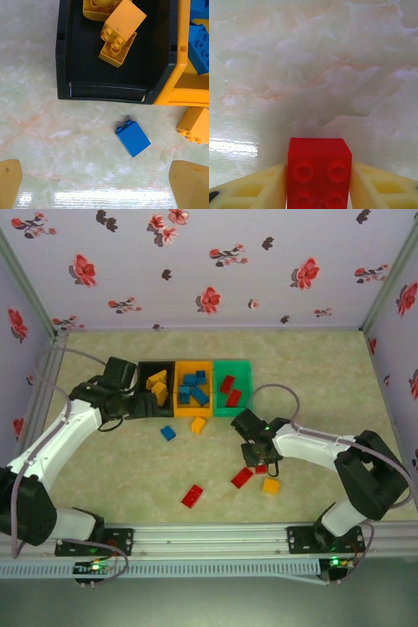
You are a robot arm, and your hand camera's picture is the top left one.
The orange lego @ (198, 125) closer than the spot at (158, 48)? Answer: No
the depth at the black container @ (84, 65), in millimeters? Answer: 233 mm
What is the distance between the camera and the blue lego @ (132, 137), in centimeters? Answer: 23.3 cm
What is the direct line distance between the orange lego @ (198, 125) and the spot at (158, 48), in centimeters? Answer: 11.7 cm
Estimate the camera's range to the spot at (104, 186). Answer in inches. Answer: 9.4 in
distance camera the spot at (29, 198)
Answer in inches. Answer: 8.7 in
